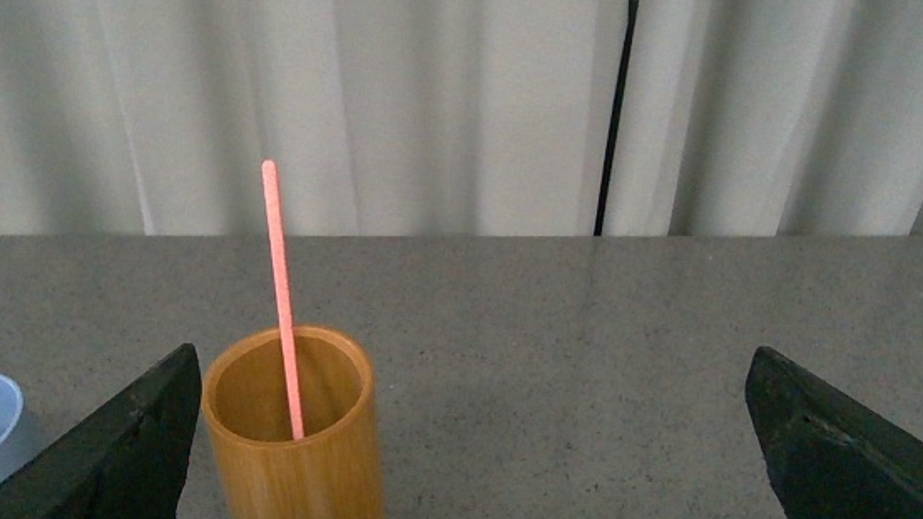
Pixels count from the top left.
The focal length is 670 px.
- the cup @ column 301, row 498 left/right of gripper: Left.
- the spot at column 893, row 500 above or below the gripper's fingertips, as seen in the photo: Below.
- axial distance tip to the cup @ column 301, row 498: 111 millimetres.
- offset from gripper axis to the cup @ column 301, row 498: 53 millimetres to the left, then 180 millimetres down.
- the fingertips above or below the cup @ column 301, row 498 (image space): Above.
